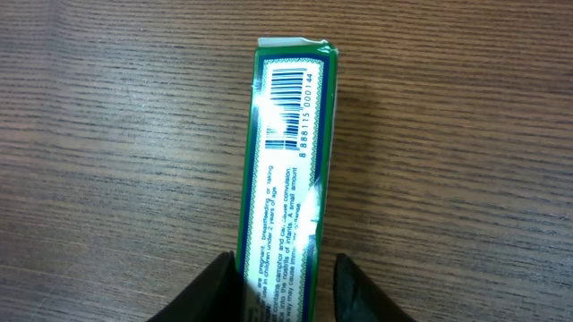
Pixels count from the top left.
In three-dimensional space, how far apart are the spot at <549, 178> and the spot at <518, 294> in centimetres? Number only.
4.3
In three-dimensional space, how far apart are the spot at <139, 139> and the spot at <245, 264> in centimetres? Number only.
7.7
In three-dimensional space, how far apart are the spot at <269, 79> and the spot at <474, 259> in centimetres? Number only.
9.7
